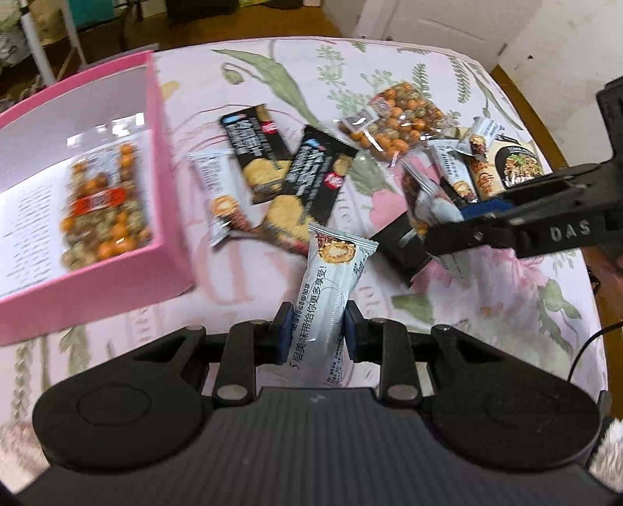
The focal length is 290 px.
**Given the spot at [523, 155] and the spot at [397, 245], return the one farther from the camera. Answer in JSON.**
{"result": "spot at [523, 155]"}

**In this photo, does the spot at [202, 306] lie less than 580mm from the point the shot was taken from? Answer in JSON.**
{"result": true}

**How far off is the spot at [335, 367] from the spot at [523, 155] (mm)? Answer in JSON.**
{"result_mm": 392}

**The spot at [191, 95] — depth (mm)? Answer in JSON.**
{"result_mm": 314}

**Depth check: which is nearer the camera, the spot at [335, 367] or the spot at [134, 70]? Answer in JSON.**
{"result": "spot at [335, 367]"}

